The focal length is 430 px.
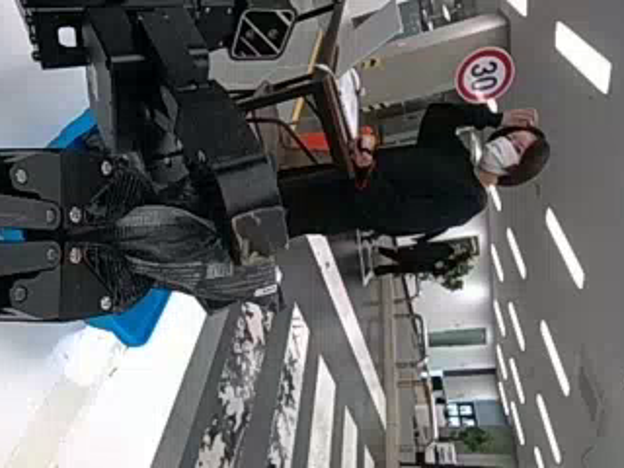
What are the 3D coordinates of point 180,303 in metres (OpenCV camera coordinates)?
(-0.221, 0.116, 0.698)

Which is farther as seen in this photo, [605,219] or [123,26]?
[605,219]

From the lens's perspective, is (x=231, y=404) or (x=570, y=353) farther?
(x=570, y=353)

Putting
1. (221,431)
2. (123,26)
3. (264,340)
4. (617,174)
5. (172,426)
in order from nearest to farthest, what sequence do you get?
(123,26), (172,426), (221,431), (264,340), (617,174)

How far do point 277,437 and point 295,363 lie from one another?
24.42 inches

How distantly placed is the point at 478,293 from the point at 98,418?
9598 mm

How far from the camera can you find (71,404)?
18.51 inches

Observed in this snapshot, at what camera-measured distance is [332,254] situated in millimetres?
5207

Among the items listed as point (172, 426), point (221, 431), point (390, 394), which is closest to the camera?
point (172, 426)

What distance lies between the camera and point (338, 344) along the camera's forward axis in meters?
4.674

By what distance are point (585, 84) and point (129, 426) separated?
203.31 inches

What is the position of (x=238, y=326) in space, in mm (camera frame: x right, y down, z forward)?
(-442, 555, 2526)

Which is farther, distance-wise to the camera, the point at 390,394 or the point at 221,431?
the point at 390,394

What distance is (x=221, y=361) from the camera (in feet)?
7.424

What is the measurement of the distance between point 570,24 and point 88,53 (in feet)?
17.967

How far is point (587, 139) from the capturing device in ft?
14.734

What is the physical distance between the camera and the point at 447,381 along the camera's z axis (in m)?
10.011

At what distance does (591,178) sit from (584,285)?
130.7cm

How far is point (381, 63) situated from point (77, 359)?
650.9 centimetres

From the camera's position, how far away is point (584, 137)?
178.97 inches

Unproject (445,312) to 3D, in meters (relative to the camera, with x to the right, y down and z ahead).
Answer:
(2.932, 1.743, 9.506)

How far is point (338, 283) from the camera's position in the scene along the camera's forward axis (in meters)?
5.197

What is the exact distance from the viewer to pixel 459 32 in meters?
6.000
